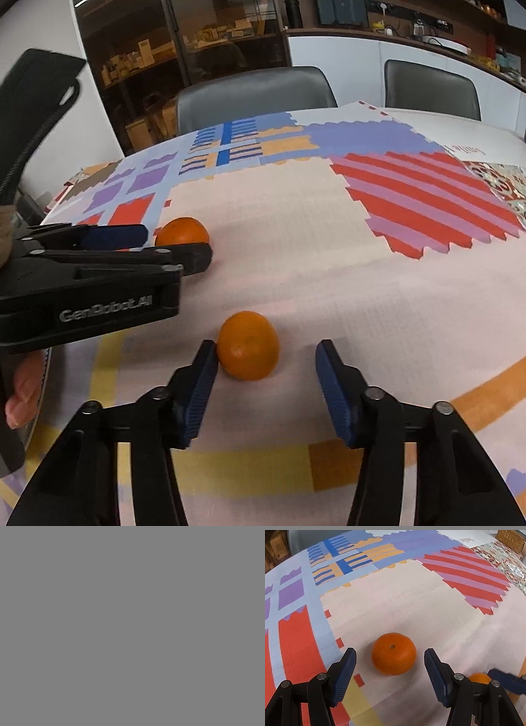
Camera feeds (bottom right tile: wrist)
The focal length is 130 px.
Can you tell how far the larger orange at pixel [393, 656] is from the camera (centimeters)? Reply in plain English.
The larger orange at pixel [393, 656] sits 10.5 centimeters from the camera.
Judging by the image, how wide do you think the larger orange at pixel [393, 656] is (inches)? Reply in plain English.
The breadth of the larger orange at pixel [393, 656] is about 1.6 inches.
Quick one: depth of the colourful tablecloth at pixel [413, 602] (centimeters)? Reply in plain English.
From the viewpoint of this photo, the colourful tablecloth at pixel [413, 602] is 18.0 centimeters away.
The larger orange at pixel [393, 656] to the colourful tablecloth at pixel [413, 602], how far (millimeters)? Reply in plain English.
The actual distance between the larger orange at pixel [393, 656] and the colourful tablecloth at pixel [413, 602] is close to 95 millimeters.
